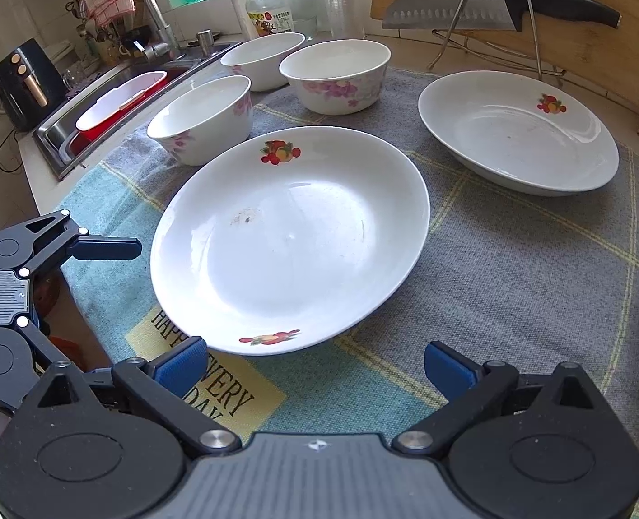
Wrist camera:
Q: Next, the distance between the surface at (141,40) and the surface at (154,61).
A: 32.2 centimetres
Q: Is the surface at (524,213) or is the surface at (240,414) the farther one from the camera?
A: The surface at (524,213)
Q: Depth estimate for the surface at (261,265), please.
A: 21.5 centimetres
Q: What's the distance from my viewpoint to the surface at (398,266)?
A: 17.2 centimetres
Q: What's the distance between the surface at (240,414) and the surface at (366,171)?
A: 17.7 centimetres
